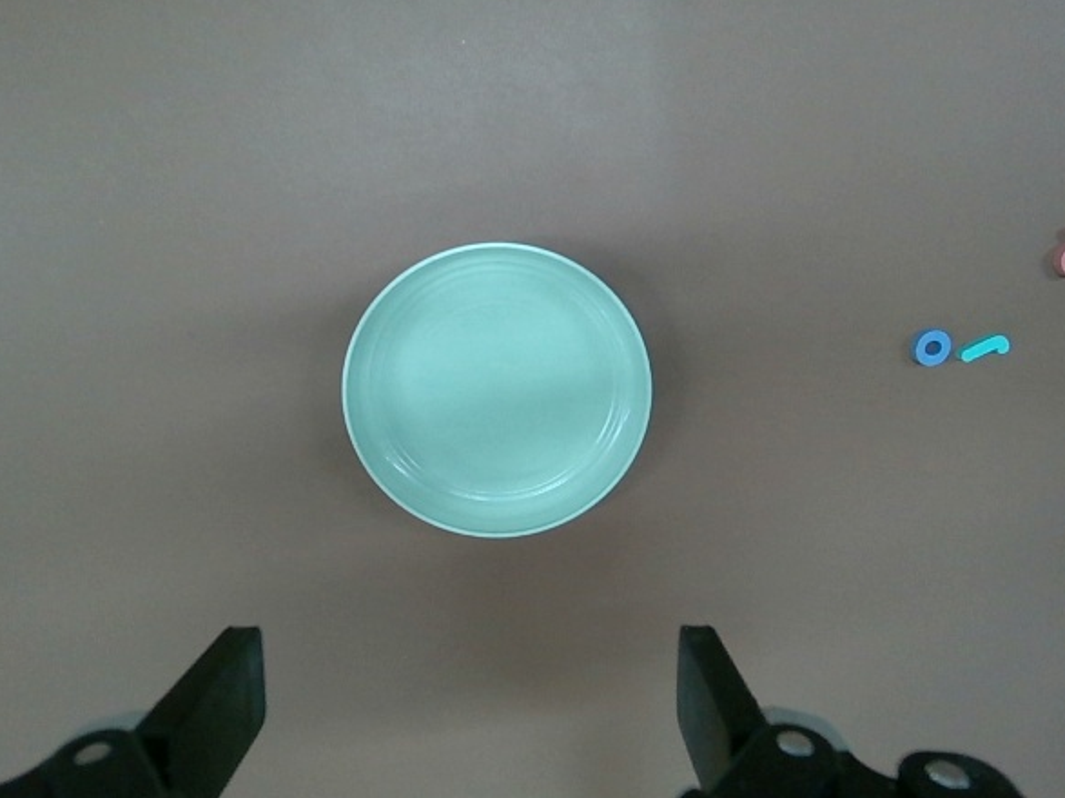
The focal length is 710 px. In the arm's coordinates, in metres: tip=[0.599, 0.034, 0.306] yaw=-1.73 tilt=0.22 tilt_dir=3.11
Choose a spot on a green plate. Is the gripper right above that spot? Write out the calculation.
Green plate: pixel (498, 385)
Going straight down, the gripper lands at: (487, 329)
Error right in the picture ≈ 0.006 m
Error up in the picture ≈ -0.039 m
Picture right, in the arm's axes = (cos(yaw), sin(yaw)) = (cos(-1.73), sin(-1.73)) = (-0.159, -0.987)
Picture up, in the arm's axes = (-sin(yaw), cos(yaw)) = (0.987, -0.159)
Move = error right × picture right + error up × picture up = 0.006 × (-0.159, -0.987) + (-0.039) × (0.987, -0.159) = (-0.039, 0.000) m
Target = tip + move = (0.599, 0.034) + (-0.039, 0.000) = (0.560, 0.034) m
Distance to move = √((-0.039)² + 0.000²) = 0.039 m
Lined up (within 0.02 m)? 0.039 ≥ 0.02, so no
